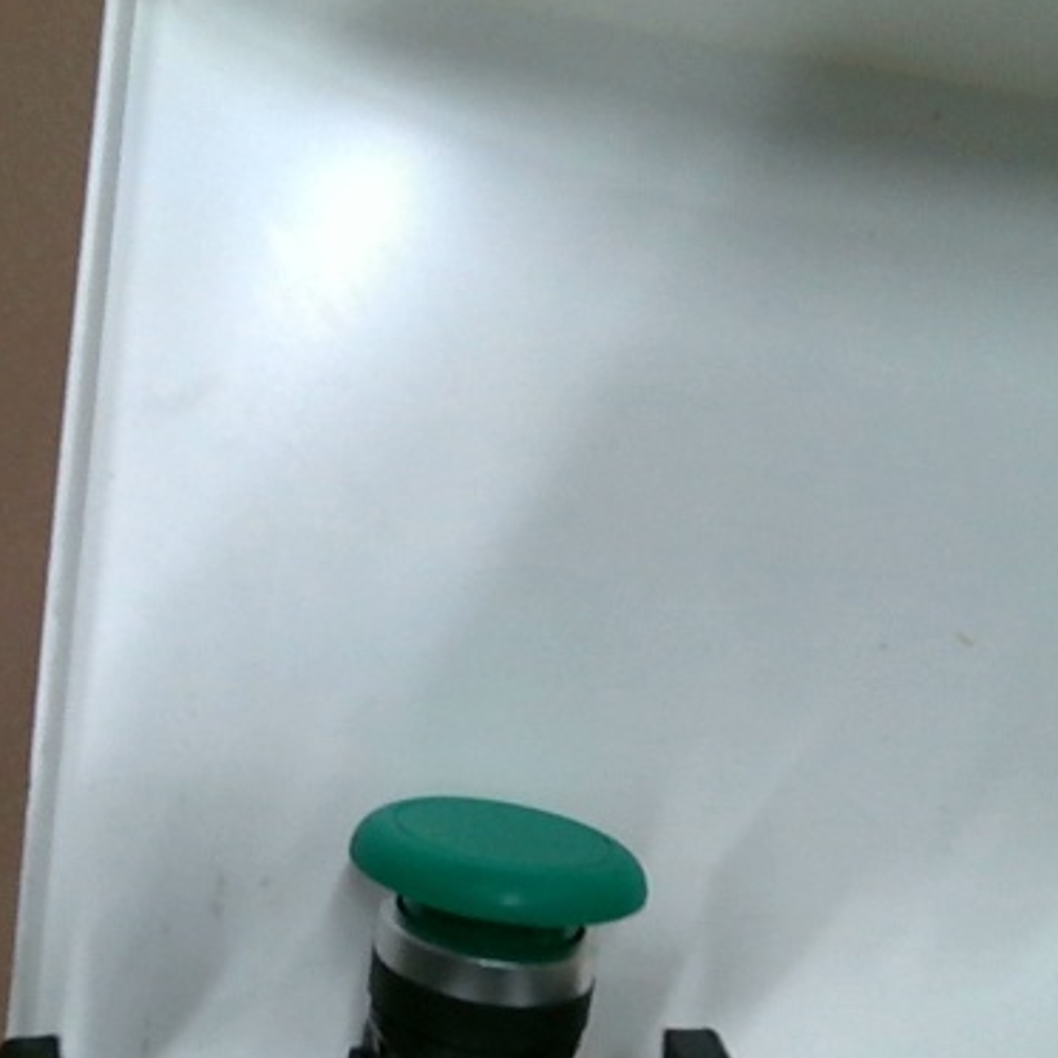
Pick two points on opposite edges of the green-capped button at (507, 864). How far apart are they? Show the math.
True size ≈ 4.6 cm
Endpoints: (356, 834), (645, 892)
Size in the image = √((645 − 356)² + (892 − 834)²) = 295 px
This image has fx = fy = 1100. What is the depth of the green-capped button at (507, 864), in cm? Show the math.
Depth = focal length × true size / size in the image = 1100 × 4.6 / 295 = 17.2 cm
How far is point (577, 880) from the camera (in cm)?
16.4
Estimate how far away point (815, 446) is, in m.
0.209
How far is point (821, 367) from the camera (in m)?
0.208
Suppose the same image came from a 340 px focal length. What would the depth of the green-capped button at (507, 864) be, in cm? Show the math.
Depth = focal length × true size / size in the image = 340 × 4.6 / 295 = 5.3 cm
